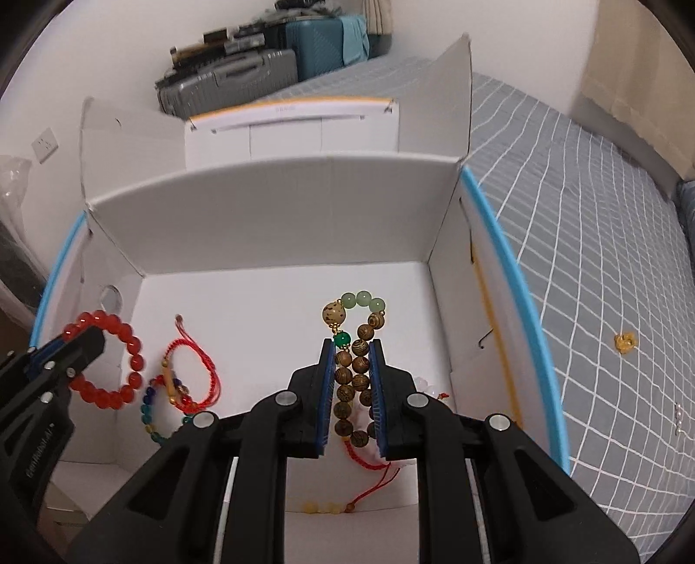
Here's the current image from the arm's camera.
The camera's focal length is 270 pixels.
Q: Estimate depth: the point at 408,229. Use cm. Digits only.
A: 22.4
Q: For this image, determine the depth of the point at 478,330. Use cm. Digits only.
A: 16.1
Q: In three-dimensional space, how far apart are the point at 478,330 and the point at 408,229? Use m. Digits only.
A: 0.105
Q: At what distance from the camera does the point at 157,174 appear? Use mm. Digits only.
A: 268
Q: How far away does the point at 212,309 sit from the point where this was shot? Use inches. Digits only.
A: 9.1
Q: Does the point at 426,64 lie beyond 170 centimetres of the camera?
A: No
